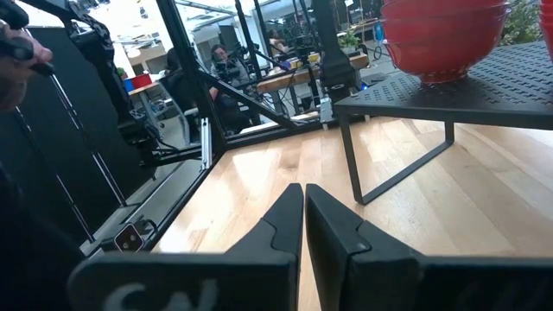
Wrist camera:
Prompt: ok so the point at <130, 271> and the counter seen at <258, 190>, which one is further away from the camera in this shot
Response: In terms of distance to the camera, between the point at <130, 271> and the counter seen at <258, 190> the larger belongs to the counter seen at <258, 190>.

